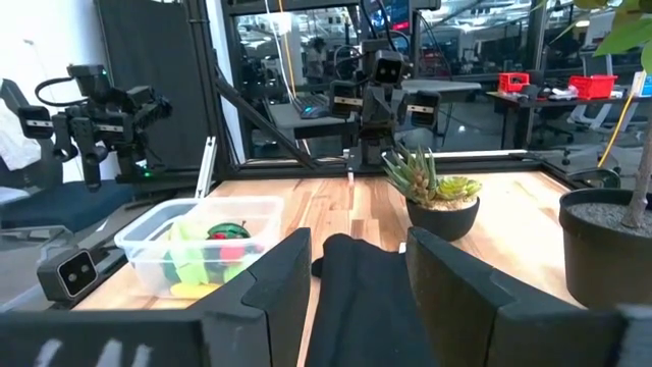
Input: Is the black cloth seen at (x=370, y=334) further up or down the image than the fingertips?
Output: down
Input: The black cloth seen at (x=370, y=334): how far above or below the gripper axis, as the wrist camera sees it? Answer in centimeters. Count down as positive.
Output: +17.9
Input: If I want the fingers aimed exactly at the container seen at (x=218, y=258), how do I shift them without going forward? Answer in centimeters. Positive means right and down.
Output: [-13.1, +14.0]
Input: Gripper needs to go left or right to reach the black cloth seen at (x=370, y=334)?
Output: right
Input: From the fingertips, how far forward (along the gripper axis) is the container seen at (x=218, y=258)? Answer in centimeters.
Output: 20.3
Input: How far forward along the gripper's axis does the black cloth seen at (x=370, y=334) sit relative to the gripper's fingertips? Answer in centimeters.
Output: 13.8
